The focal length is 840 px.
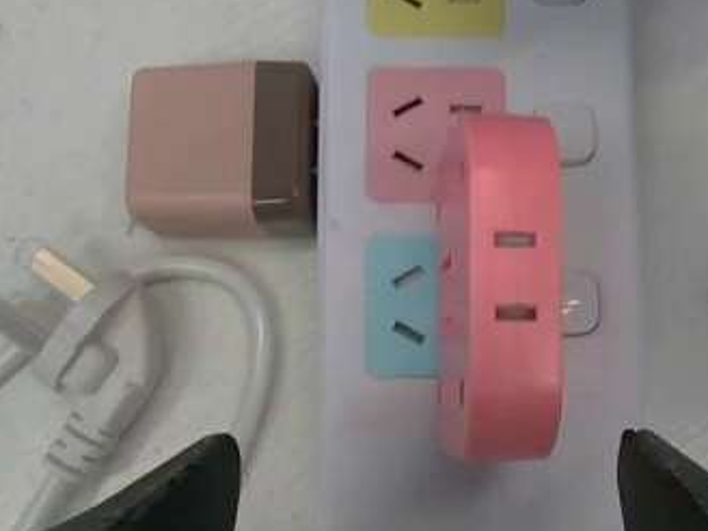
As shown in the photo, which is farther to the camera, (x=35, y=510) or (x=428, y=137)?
(x=35, y=510)

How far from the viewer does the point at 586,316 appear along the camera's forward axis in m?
0.19

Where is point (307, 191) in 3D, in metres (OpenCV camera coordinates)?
(-0.011, -0.018, 0.209)

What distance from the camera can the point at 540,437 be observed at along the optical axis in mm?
144

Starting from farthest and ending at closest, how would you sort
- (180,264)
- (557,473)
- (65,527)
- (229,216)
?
(180,264) > (229,216) > (557,473) > (65,527)

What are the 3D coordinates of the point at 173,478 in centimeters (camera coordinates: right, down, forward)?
(-2.5, 3.0, 12.3)

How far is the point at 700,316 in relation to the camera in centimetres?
22.1

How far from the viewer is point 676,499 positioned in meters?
0.10

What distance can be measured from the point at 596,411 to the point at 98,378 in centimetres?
11.9

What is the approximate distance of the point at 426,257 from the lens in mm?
201

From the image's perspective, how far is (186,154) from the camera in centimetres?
21.2

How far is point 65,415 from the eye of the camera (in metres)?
0.23

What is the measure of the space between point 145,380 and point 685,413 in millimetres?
141

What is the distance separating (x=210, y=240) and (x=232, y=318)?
0.072 ft

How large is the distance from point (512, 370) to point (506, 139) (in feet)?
0.13

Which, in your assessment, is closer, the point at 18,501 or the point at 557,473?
the point at 557,473

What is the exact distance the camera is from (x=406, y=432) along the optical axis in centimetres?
19.4

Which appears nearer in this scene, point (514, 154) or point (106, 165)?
point (514, 154)

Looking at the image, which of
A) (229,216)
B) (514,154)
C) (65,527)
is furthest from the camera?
(229,216)

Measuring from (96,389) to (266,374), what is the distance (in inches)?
1.64

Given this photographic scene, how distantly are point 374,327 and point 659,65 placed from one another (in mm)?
115

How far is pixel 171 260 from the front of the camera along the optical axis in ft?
0.76

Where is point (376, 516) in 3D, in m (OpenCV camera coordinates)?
(0.005, 0.058, 0.192)
